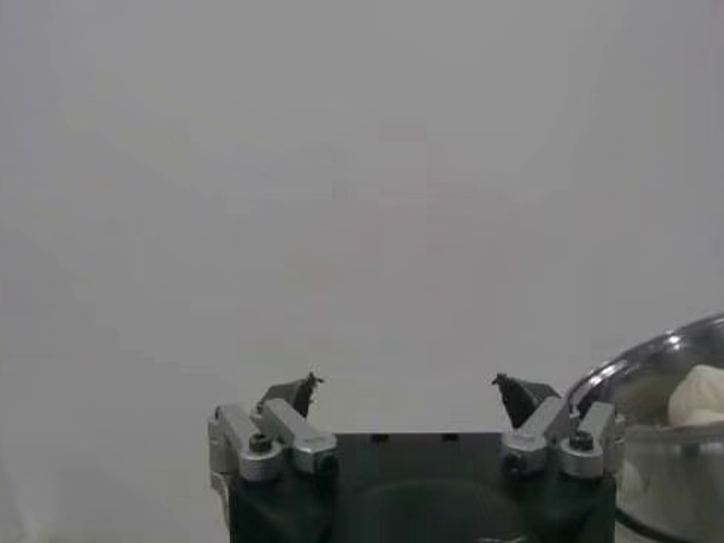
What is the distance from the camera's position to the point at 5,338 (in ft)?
2.15

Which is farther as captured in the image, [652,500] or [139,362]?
[139,362]

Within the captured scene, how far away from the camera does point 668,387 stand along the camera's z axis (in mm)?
440

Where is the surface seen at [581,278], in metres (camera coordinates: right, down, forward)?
(0.313, 0.009, 0.676)

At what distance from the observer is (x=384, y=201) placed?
664 millimetres

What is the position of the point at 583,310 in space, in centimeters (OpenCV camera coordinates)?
(31.4, 5.5, 67.3)

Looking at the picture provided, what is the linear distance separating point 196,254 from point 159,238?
2.12 inches

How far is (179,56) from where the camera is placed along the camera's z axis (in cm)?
66.6

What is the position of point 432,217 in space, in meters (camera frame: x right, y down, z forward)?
(0.098, -0.074, 0.666)

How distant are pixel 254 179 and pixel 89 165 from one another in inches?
8.72

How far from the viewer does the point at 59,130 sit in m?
0.66

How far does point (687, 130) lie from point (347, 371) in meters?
0.61

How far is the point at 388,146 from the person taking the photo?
66.7 centimetres

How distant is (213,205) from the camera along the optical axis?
0.66 metres

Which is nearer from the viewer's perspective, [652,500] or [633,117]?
[652,500]

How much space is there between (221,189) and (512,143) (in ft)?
1.33

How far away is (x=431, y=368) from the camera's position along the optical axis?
2.163ft

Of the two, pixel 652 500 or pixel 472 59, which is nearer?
pixel 652 500

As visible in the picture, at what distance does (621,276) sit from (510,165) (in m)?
0.22

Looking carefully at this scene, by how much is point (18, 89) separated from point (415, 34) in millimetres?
543

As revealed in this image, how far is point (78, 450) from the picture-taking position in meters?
0.65
